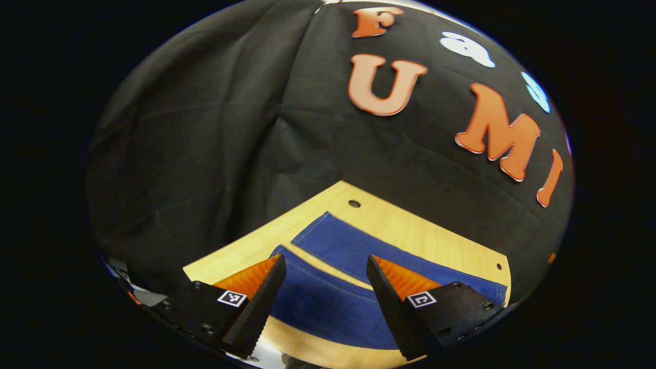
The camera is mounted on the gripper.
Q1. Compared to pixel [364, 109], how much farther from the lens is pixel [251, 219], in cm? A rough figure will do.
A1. 42 cm

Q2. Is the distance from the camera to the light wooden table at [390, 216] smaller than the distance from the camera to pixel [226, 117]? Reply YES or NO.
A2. NO

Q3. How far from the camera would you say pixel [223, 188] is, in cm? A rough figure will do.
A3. 67 cm

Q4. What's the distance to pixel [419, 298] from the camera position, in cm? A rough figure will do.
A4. 6 cm

